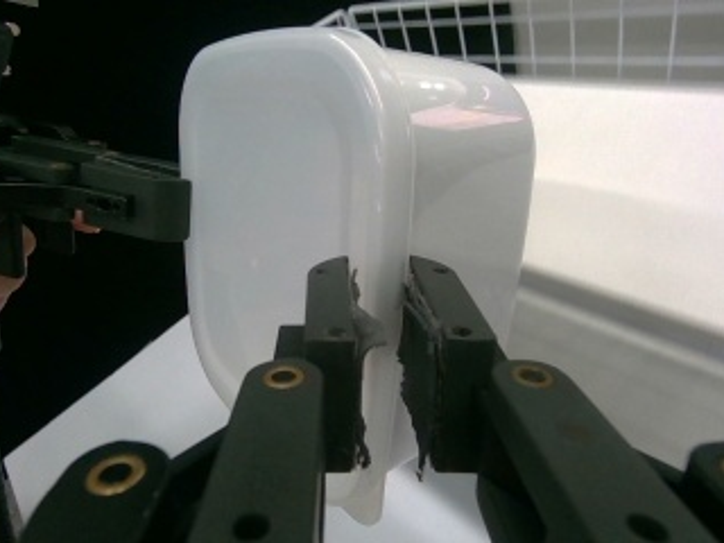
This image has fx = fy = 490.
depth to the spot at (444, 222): 0.140 m
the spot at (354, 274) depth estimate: 0.119 m
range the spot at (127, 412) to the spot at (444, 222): 0.459 m
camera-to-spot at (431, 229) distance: 0.134 m
